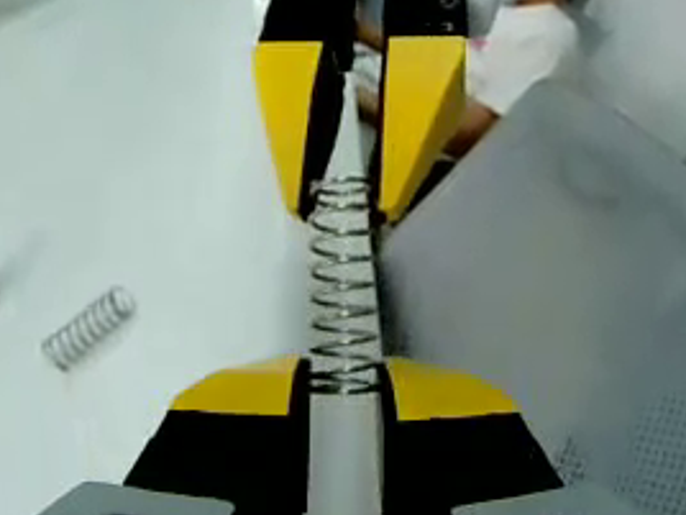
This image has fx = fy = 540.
Input: Is pixel (638, 49) less than 930 millimetres away from where the picture was taken?
Output: No
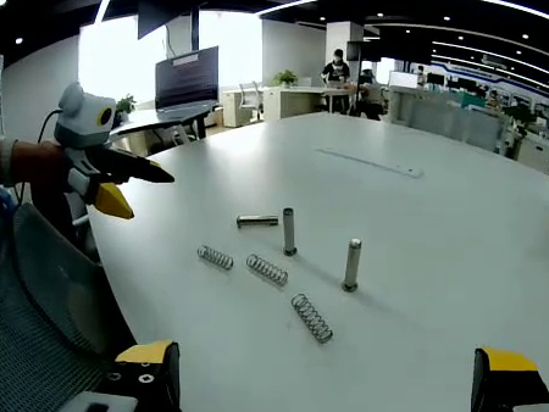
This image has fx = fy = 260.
Input: Is pixel (338, 122) less than 400 millimetres away from where the picture was taken?
Output: No
